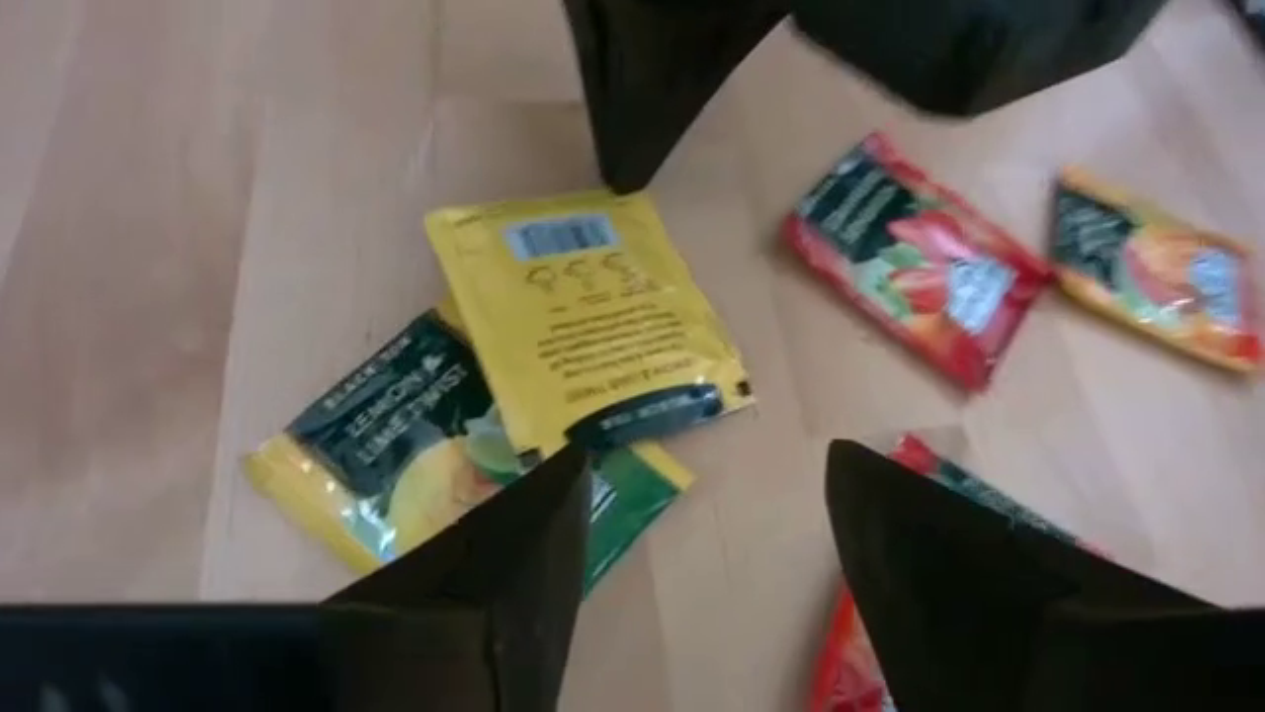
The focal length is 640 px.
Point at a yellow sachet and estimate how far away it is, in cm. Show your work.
Location: (607, 355)
Opposite edges: (479, 352), (687, 270)
Apparent span = √((687 - 479)² + (352 - 270)²) = 224 px
Actual span ≈ 6.0 cm
Distance = focal length × actual span / apparent span = 640 × 6.0 / 224 = 17.1 cm
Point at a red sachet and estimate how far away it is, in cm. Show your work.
Location: (933, 269)
Opposite edges: (820, 182), (1013, 333)
Apparent span = √((1013 - 820)² + (333 - 182)²) = 245 px
Actual span ≈ 7.4 cm
Distance = focal length × actual span / apparent span = 640 × 7.4 / 245 = 19.3 cm
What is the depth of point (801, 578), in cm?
15.3
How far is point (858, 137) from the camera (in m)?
0.218
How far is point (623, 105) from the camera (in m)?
0.174
